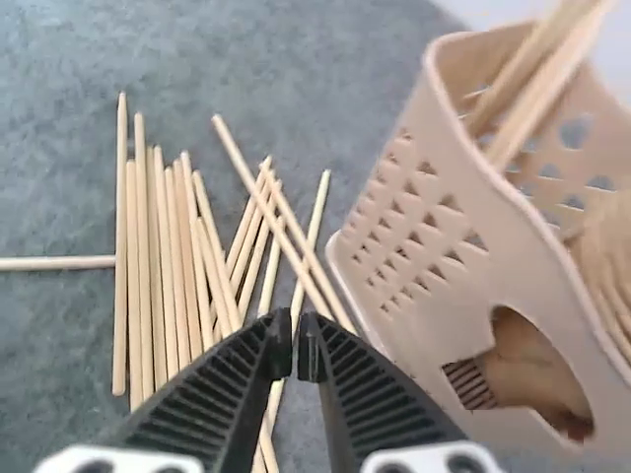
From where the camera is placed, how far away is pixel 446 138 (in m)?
0.146

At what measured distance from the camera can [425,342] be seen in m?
0.214

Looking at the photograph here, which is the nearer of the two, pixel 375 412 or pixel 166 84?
pixel 375 412

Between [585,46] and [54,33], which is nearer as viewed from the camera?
[585,46]

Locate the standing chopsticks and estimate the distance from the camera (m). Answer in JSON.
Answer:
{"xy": [537, 59], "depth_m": 0.174}

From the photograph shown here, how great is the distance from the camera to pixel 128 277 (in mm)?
231

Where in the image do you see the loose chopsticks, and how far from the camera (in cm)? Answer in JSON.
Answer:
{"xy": [169, 256], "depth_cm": 24.2}

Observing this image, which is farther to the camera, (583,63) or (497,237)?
(583,63)

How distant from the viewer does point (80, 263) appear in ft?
0.773

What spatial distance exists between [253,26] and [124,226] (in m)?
0.180

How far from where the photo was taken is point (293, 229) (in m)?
0.269

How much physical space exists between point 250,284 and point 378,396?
16.5cm

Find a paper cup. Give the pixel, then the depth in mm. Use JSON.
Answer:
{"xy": [523, 370], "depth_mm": 165}

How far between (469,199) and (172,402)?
0.352ft

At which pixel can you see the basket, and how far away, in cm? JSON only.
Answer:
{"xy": [463, 227], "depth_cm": 15.5}

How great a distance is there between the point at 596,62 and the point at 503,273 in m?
0.323

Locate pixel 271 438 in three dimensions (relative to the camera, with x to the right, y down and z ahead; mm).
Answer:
(-27, 102, 227)

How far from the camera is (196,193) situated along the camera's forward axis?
0.262m

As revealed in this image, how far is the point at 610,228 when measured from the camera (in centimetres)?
11.9

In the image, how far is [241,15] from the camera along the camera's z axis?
32.7cm

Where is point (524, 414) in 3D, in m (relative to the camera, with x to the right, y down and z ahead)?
(0.073, 0.065, 0.164)
